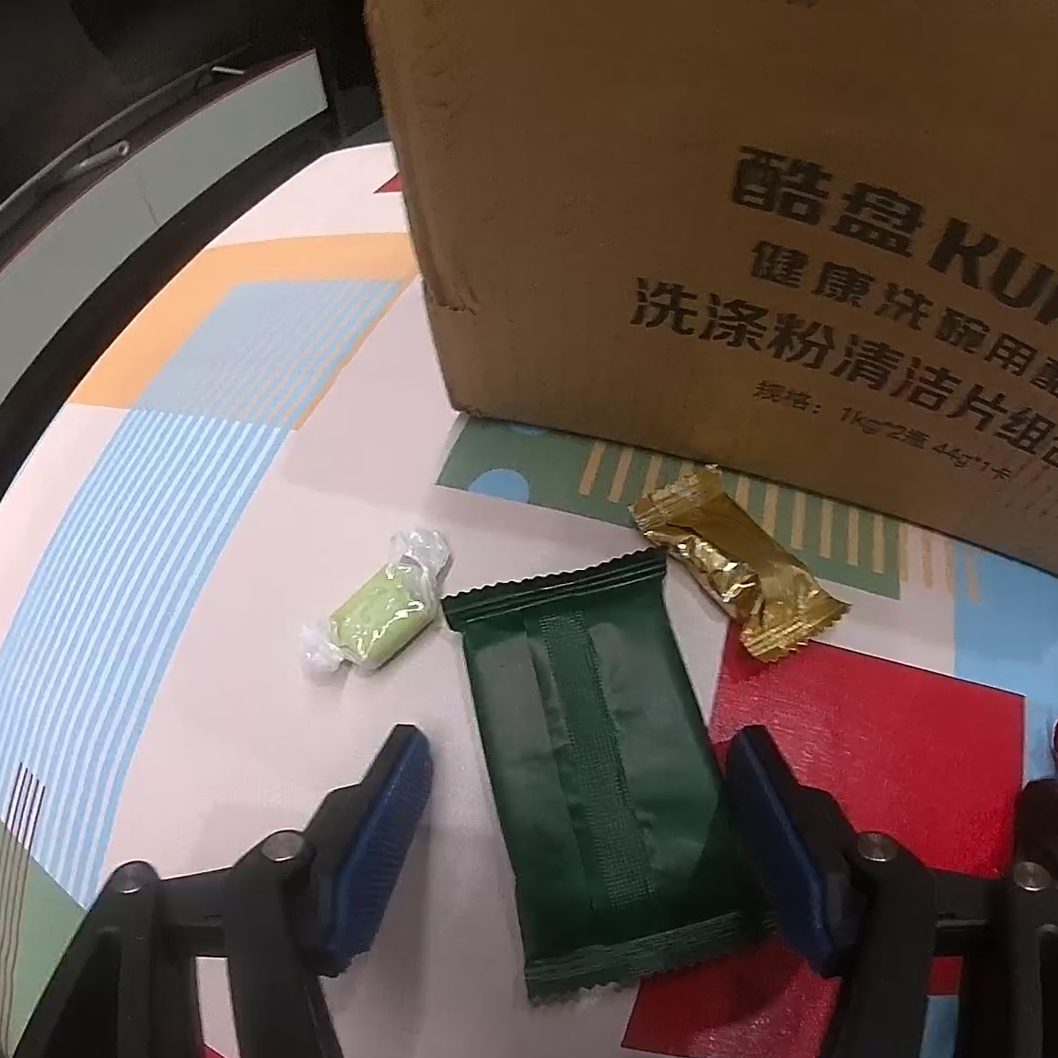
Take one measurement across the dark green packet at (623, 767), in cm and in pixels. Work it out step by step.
Physical size ≈ 4.6 cm
Edge pixels: (494, 798), (710, 748)
Size in the image = √((710 − 494)² + (798 − 748)²) = 222 px
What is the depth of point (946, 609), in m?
0.138
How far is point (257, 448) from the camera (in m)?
0.163
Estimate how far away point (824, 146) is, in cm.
6.4
